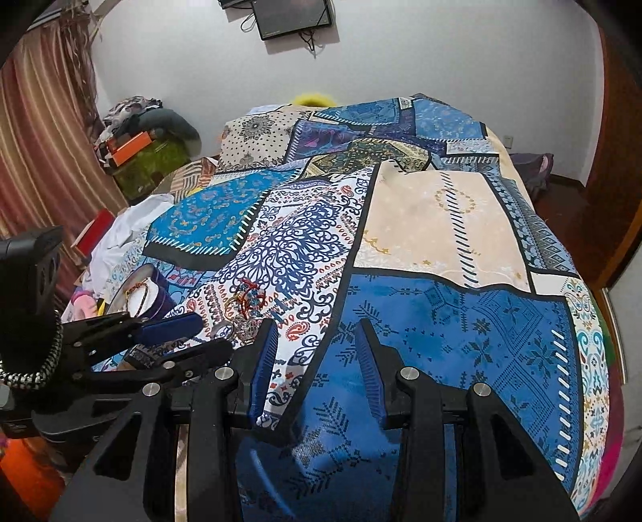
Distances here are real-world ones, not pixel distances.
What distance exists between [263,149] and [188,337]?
54.7 cm

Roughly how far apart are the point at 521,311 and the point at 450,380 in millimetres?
90

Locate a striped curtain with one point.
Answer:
[36,133]

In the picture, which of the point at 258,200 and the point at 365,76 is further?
the point at 365,76

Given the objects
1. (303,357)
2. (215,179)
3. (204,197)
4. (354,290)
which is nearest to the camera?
(303,357)

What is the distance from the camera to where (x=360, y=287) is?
7.03 inches

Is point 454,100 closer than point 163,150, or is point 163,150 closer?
point 454,100

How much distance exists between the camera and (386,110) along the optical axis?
0.646 meters

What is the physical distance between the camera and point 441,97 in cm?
103.2

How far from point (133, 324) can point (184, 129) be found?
5.711ft

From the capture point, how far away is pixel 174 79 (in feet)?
3.777

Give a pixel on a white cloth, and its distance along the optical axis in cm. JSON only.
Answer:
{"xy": [129, 229], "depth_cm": 71.1}

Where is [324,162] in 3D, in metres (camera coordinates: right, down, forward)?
(0.022, -0.199, 0.449)

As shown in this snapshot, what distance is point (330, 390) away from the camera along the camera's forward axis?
117mm

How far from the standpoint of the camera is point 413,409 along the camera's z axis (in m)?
0.061

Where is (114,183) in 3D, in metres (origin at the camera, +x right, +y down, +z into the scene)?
(-1.464, -0.607, 1.322)

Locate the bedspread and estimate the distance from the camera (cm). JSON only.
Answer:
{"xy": [441, 225], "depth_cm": 23.5}

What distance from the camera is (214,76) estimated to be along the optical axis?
114.6cm

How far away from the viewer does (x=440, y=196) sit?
27.2cm

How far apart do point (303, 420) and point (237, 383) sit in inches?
2.03
